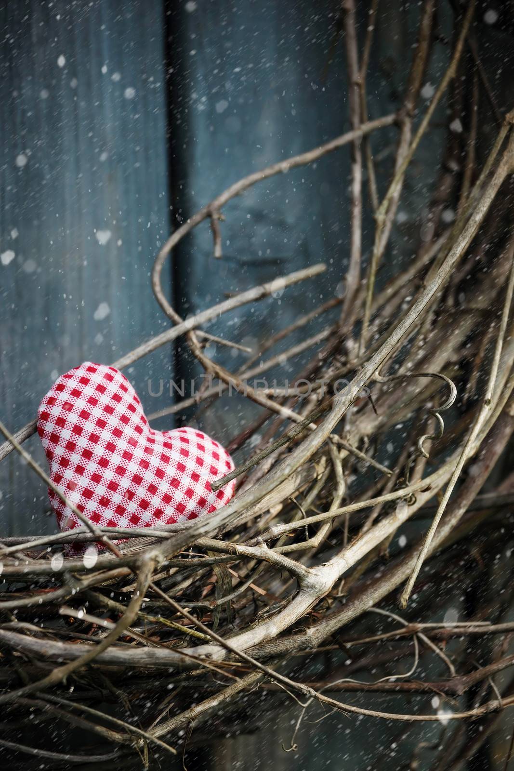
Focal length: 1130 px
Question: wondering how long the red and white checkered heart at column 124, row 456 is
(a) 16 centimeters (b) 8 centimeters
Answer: b

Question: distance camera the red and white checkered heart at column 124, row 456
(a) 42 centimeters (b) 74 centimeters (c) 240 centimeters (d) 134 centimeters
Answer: a

